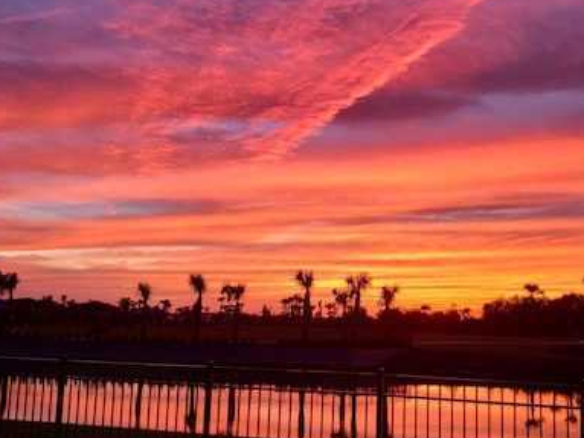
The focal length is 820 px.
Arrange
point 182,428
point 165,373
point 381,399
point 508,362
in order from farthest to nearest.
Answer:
1. point 508,362
2. point 165,373
3. point 182,428
4. point 381,399

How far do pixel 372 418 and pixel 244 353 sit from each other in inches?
1352

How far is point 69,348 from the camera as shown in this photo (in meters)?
72.2

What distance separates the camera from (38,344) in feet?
244

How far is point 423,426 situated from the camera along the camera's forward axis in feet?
94.7

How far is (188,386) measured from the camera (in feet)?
55.8

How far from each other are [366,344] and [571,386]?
6301 cm

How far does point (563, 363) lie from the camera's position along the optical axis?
66197 millimetres

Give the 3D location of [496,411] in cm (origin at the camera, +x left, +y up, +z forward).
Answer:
(-912, -858, 3612)

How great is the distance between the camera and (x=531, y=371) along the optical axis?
62139mm

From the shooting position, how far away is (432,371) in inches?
2511

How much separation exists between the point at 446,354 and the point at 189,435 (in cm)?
5369

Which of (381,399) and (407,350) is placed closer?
(381,399)

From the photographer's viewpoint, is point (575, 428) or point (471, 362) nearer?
point (575, 428)

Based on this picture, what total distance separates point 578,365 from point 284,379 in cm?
2619

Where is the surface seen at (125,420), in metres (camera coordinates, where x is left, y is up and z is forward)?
(6.11, -7.43, 30.80)

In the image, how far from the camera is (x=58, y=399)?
15739 mm

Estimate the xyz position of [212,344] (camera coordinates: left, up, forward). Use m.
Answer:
(6.66, -10.58, 70.05)

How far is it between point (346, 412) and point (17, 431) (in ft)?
63.5

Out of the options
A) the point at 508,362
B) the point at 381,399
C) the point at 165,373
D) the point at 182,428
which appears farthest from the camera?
the point at 508,362

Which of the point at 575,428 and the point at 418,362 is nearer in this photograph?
the point at 575,428

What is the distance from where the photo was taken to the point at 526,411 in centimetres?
3729

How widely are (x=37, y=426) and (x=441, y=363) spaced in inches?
2007
